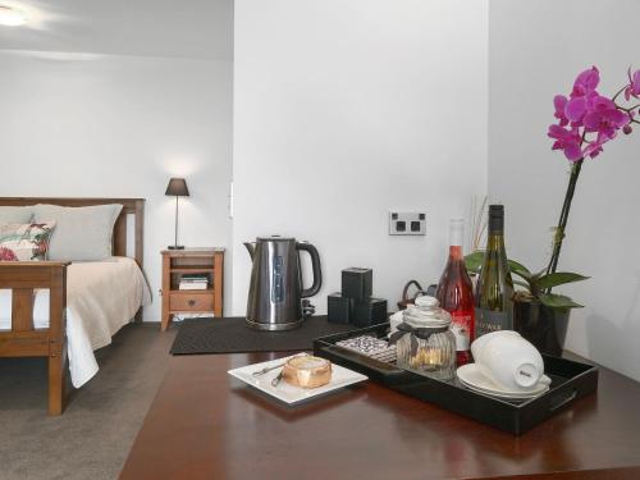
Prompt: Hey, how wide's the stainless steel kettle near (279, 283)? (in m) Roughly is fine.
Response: Something like 0.2 m.

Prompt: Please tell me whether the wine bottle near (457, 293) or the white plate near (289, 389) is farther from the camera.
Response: It's the wine bottle.

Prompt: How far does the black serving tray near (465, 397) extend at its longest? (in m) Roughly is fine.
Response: 0.4 m, roughly.

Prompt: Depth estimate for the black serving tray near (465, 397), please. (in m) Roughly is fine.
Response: Roughly 0.9 m from the viewpoint.

